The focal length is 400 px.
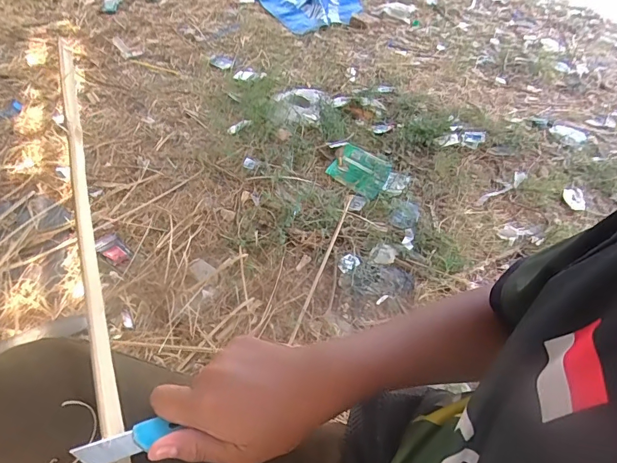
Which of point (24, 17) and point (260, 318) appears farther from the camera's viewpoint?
point (24, 17)

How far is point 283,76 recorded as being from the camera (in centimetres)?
150.6

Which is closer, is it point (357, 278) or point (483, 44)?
point (357, 278)

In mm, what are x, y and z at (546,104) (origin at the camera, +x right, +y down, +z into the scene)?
(833, -444, 1409)

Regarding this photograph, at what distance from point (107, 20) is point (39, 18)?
0.993 feet

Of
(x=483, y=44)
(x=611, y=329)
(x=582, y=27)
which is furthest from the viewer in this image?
(x=582, y=27)

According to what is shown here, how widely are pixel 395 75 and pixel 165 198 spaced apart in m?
0.968

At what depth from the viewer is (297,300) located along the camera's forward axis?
867mm

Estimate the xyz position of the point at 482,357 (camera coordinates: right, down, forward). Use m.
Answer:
(0.143, 0.103, 0.331)

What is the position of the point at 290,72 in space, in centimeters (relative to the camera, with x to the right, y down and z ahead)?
(-6.7, -60.6, 153.3)

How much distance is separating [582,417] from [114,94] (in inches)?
63.74

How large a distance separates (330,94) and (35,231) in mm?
974

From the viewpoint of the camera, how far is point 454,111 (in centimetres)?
130.1

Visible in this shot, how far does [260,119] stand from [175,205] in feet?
1.268

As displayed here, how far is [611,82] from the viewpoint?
1.538 m

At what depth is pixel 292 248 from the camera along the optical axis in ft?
3.183

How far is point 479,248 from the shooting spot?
95.7cm

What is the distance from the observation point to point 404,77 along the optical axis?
151.7cm

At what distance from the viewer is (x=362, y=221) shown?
3.289ft

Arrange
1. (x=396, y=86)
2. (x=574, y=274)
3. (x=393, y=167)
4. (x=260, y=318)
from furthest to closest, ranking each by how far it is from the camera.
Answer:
(x=396, y=86), (x=393, y=167), (x=260, y=318), (x=574, y=274)

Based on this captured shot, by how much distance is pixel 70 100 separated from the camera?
49.9 cm

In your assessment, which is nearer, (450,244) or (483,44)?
(450,244)

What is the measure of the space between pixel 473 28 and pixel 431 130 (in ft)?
2.931
